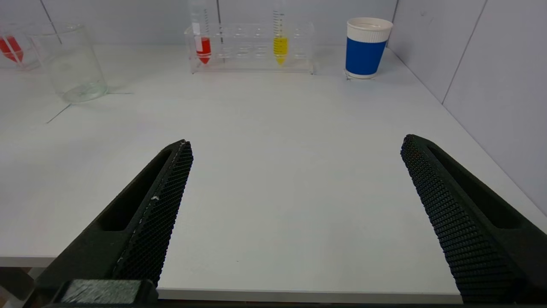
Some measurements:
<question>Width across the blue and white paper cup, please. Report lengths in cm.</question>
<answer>6.3 cm</answer>
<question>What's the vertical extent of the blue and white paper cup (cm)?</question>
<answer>9.1 cm</answer>
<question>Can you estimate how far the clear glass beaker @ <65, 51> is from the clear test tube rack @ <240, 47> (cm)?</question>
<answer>32.9 cm</answer>
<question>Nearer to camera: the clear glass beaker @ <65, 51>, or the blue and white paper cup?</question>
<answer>the clear glass beaker</answer>
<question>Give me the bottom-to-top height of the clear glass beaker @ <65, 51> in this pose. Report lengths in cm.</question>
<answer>10.5 cm</answer>
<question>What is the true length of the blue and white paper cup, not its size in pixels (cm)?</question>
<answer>10.9 cm</answer>
